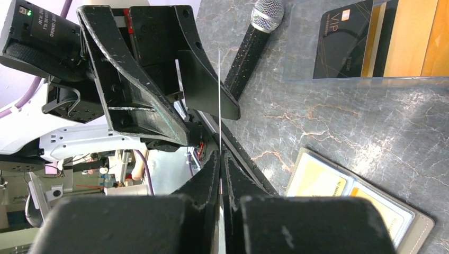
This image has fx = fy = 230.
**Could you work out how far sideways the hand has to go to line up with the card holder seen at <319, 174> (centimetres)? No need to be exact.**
Right by 12 cm

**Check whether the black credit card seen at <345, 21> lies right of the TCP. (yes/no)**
Yes

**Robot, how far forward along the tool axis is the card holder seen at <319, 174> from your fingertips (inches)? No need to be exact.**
About 2 in

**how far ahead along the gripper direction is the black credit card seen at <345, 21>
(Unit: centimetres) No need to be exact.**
About 17 cm

